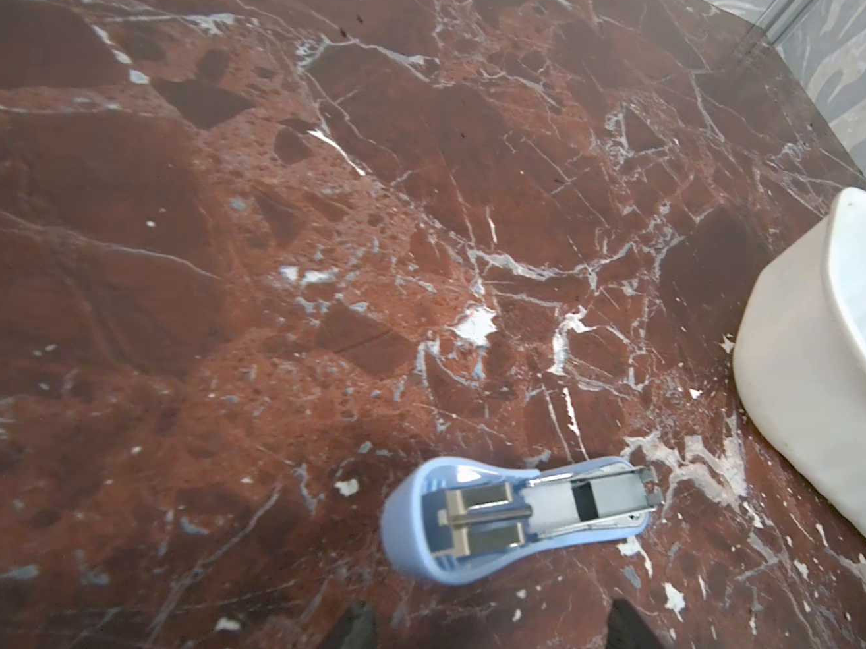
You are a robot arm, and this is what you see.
If the tray at 853,418 gets towed away from the middle of the image, which side goes first, right or left? Answer in JSON.
Answer:
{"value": "right"}
Were the photo reflected across its vertical midline, where would the tray at 853,418 end up, right or left? Answer in JSON.
Answer:
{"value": "left"}
